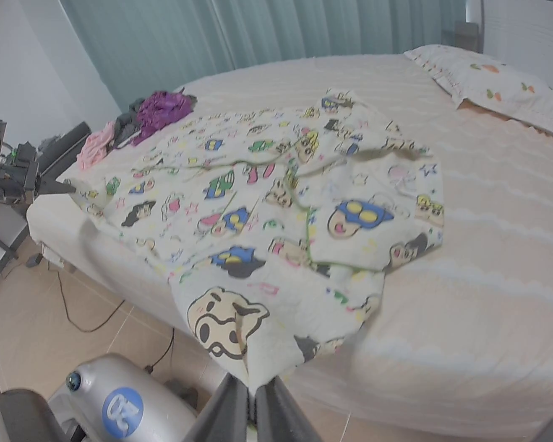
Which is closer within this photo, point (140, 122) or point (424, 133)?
point (424, 133)

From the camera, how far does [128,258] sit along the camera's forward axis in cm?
26.7

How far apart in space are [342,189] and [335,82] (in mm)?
548

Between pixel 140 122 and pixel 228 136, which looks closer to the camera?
pixel 228 136

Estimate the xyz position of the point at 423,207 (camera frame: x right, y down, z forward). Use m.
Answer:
(0.158, -0.018, 0.216)

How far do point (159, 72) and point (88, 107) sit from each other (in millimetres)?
1063

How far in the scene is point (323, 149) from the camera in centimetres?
29.8

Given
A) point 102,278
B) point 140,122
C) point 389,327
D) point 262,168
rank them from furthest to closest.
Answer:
point 140,122, point 102,278, point 262,168, point 389,327

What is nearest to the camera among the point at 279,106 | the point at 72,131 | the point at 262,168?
the point at 262,168

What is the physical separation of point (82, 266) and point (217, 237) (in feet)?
1.591

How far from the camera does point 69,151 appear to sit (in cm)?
166.4

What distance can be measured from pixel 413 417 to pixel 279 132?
0.496 metres

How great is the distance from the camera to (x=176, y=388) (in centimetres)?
36.6

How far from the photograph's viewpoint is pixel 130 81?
1.788m

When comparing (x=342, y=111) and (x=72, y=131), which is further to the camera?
(x=72, y=131)

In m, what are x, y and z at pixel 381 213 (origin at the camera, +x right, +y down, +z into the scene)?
(0.094, -0.009, 0.191)

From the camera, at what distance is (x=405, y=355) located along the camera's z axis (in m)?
0.140

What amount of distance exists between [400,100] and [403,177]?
32.5 centimetres

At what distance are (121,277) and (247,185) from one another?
0.266 meters

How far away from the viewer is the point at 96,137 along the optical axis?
2.196ft

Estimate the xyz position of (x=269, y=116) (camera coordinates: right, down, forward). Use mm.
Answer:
(-11, -235, 473)

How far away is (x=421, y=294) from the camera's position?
0.161 m

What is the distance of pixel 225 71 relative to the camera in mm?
1534
